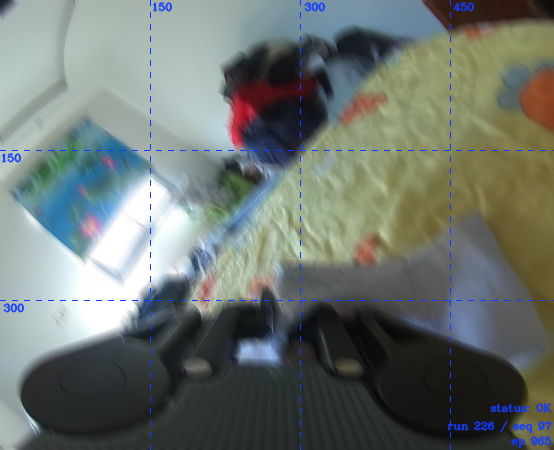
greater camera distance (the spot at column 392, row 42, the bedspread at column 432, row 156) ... the spot at column 392, row 42
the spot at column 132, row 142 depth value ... 244.7 centimetres
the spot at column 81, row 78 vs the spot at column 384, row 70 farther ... the spot at column 81, row 78
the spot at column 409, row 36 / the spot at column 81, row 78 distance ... 333.4 centimetres
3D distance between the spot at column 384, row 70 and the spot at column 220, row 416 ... 64.3 centimetres
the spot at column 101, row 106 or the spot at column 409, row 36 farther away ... the spot at column 101, row 106
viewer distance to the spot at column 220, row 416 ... 4.0 centimetres
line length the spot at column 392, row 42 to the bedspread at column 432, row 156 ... 158.8 centimetres
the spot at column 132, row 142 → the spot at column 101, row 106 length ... 73.3 centimetres
